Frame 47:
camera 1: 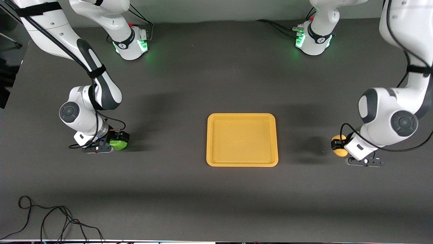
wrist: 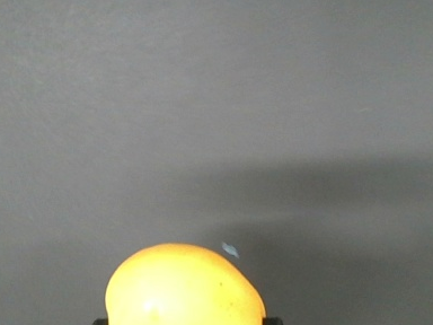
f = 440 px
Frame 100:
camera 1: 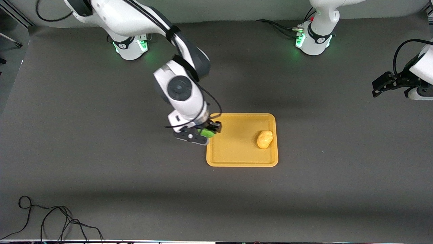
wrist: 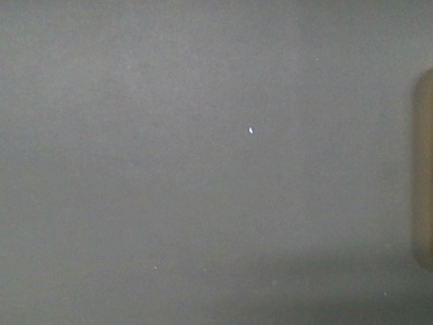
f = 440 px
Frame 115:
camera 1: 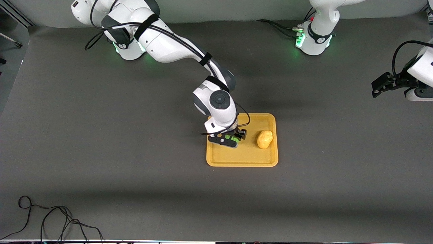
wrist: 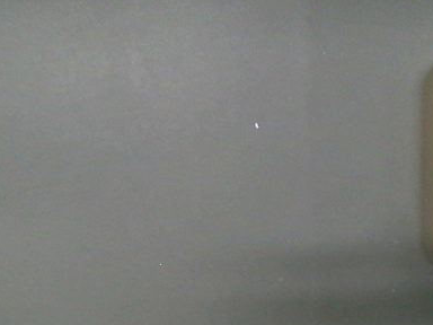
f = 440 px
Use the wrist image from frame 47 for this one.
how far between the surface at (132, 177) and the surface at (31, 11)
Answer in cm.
Best guess: 11.5 cm.
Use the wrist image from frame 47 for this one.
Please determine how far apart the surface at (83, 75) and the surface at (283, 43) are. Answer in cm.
Estimated: 12.2 cm.
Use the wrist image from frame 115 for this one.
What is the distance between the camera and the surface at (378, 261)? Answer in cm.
Depth: 55.9 cm.
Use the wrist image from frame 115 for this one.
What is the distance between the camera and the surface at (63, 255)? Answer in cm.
Estimated at 58.1 cm.
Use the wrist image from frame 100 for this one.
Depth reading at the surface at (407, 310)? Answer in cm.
It's about 56.5 cm away.
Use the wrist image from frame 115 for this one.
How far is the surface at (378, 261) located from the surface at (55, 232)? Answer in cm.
About 42.8 cm apart.
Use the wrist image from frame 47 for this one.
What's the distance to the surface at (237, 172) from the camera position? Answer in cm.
27.4 cm from the camera.
